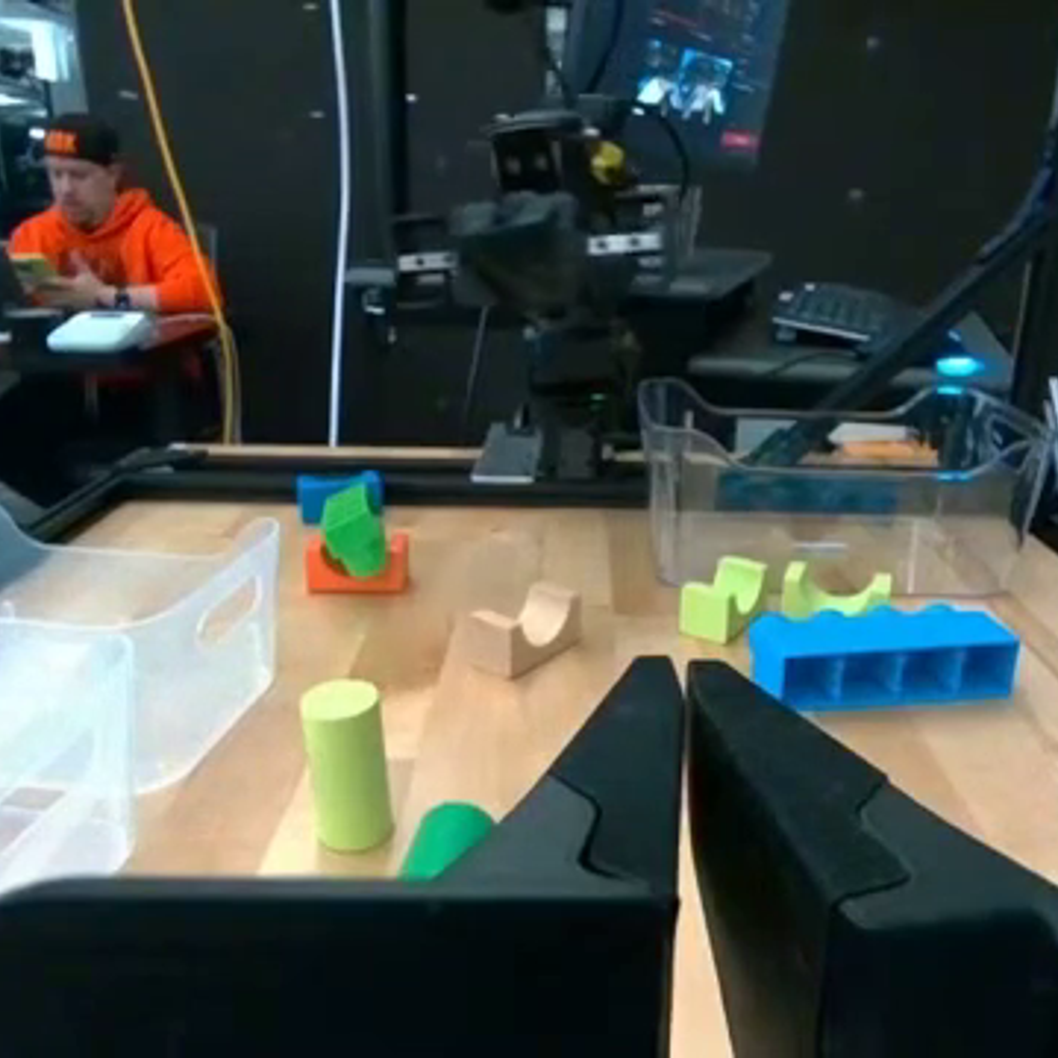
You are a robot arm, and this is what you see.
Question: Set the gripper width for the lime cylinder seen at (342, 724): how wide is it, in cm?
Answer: 2.6 cm.

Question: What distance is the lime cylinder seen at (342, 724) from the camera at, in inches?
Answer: 13.7 in.

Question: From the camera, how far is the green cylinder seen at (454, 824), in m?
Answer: 0.338 m.

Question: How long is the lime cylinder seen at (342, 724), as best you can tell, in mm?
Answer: 67 mm.

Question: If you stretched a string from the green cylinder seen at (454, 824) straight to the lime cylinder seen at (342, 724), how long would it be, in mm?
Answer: 55 mm.

